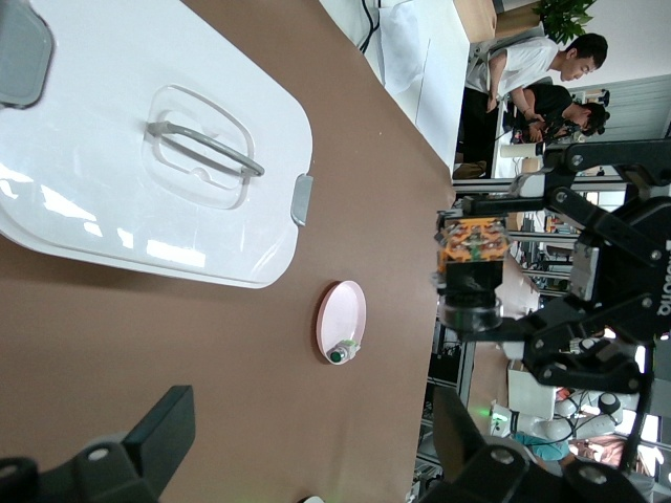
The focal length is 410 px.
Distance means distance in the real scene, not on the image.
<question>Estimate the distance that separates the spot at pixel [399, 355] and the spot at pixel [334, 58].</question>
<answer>80.7 centimetres</answer>
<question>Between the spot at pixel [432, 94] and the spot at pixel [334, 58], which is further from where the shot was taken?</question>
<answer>The spot at pixel [432, 94]</answer>
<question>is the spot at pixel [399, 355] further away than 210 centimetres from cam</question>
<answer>No</answer>
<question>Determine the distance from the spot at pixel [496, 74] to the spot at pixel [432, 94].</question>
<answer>130.1 centimetres</answer>
